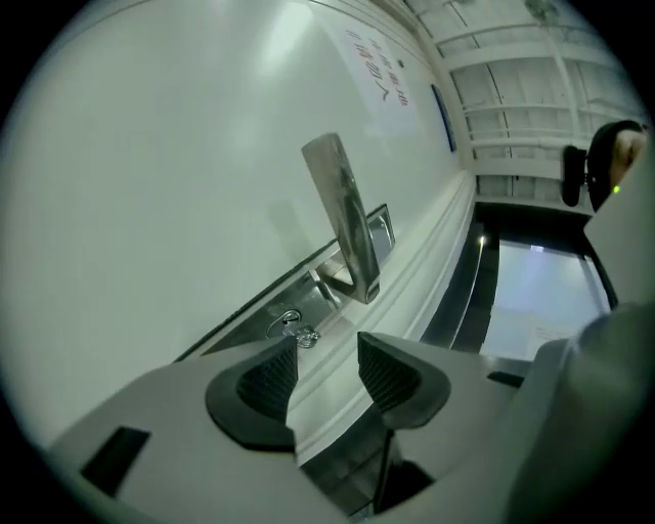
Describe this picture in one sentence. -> A wide-angle view past two black gripper fingers shows a shiny lever handle on a white door, with a sign on the door and a ceiling with exposed beams in the background.
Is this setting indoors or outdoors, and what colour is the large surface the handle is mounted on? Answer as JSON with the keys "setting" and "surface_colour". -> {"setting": "indoors", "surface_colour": "white"}
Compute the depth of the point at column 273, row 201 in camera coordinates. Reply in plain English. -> Somewhere near 12.4 cm.
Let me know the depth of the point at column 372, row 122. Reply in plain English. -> 17.7 cm.
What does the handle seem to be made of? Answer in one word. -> Metal
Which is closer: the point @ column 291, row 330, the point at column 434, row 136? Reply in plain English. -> The point @ column 291, row 330 sits closer.
